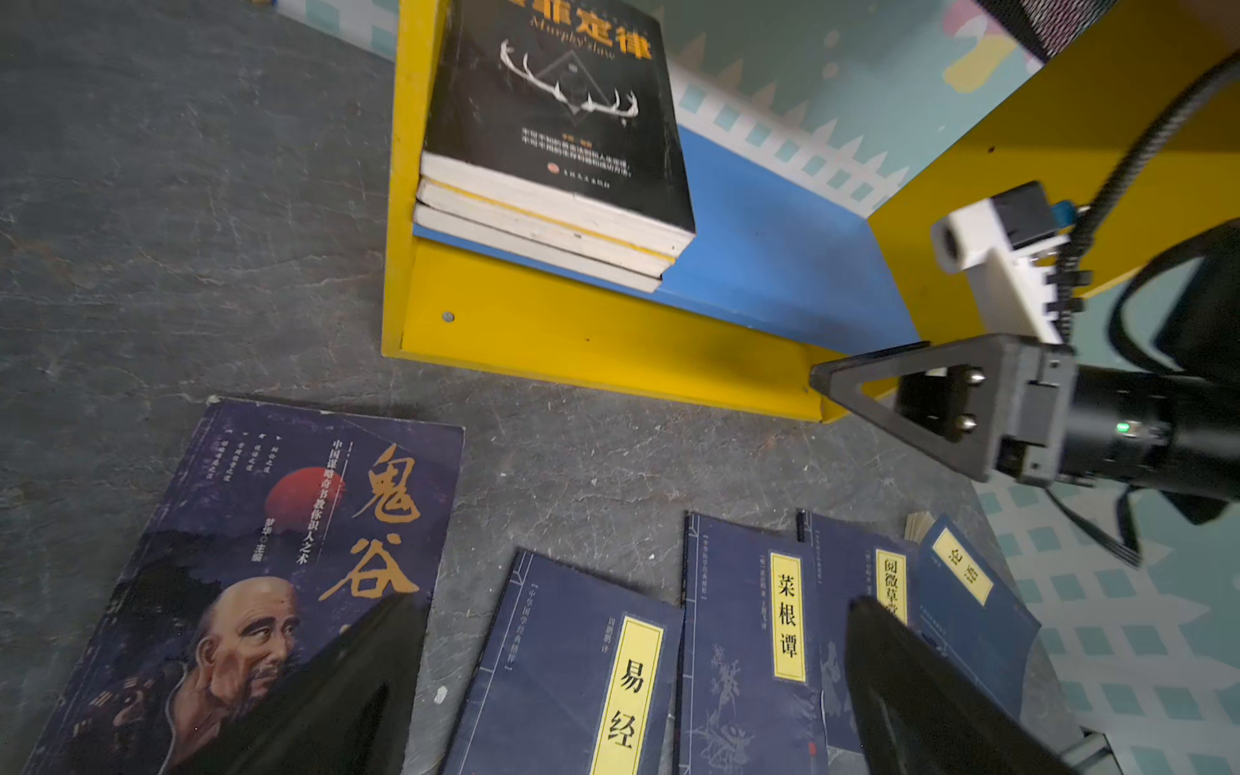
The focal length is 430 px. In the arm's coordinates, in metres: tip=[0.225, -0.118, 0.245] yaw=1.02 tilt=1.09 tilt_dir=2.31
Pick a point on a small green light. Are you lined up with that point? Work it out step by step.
Small green light: at (1125, 427)
Spot straight below the gripper: (446, 652)
Error right in the picture ~ 0.258 m
Error up in the picture ~ 0.083 m
Picture right, in the arm's axes = (cos(yaw), sin(yaw)) = (cos(1.02), sin(1.02)) = (0.523, 0.852)
Picture up, in the arm's axes = (-sin(yaw), cos(yaw)) = (-0.852, 0.523)
Move = error right * picture right + error up * picture up = 0.258 * (0.523, 0.852) + 0.083 * (-0.852, 0.523) = (0.064, 0.263) m
Target = tip + move = (0.225, -0.118) + (0.064, 0.263) = (0.289, 0.145) m
Length of the move = sqrt(0.064**2 + 0.263**2) = 0.271 m
Lined up (within 0.02 m)? 0.271 >= 0.02, so no
